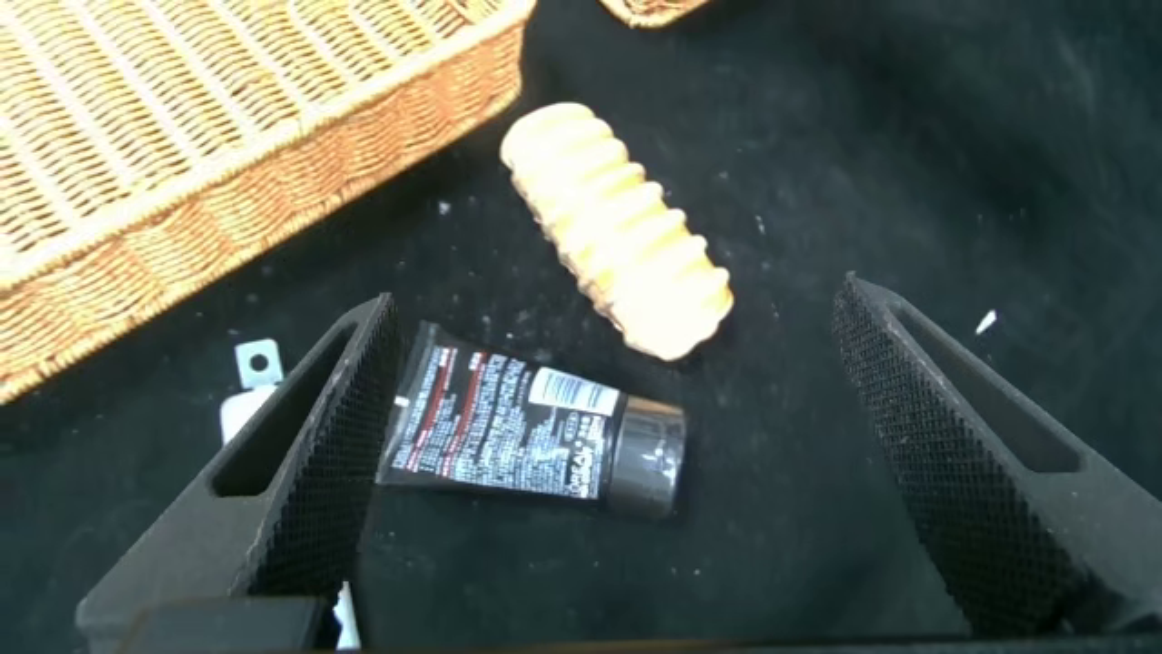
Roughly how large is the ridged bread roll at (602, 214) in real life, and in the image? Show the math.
Physical size ≈ 14.3 cm
Endpoints: (523, 118), (704, 339)
Size in pixels = √((704 − 523)² + (339 − 118)²) = 286 px
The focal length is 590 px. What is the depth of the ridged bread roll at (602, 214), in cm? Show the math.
Distance = focal length × physical size / size in pixels = 590 × 14.3 / 286 = 29.5 cm
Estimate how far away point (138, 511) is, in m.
0.235
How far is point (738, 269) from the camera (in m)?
0.325
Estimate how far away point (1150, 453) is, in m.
0.330
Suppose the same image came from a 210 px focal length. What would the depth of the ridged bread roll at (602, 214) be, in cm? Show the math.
Distance = focal length × physical size / size in pixels = 210 × 14.3 / 286 = 10.5 cm
